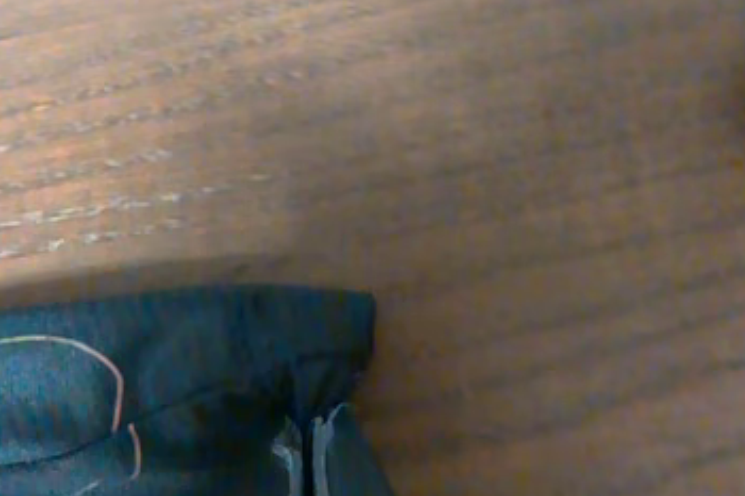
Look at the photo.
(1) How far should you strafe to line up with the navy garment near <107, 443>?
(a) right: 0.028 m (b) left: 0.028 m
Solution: (b)
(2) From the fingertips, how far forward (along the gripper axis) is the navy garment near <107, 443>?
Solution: 0.005 m.
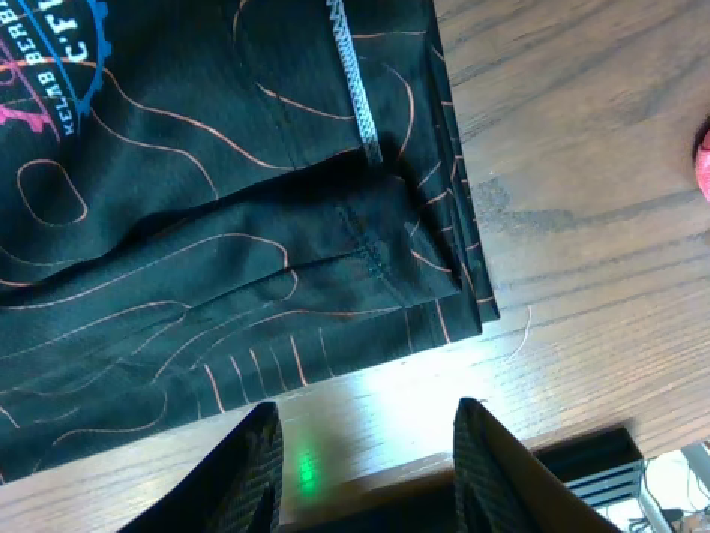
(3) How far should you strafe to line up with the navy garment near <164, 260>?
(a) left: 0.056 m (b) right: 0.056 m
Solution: (a)
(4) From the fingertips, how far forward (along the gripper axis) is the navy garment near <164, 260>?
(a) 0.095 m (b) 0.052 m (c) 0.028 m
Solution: (b)
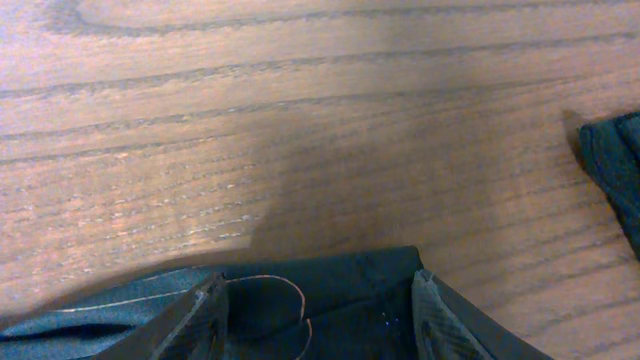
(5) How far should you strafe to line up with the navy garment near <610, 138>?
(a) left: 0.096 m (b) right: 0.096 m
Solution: (b)
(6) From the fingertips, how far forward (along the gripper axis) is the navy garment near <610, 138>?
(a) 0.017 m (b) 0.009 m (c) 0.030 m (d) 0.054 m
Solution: (c)
